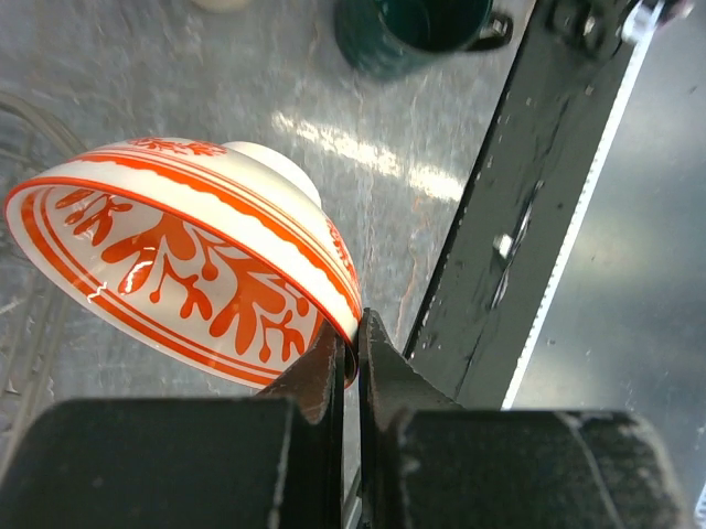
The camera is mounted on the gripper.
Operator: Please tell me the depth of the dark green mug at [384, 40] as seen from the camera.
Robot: 268 millimeters.
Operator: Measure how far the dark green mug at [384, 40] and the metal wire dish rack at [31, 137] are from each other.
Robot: 240 millimeters.
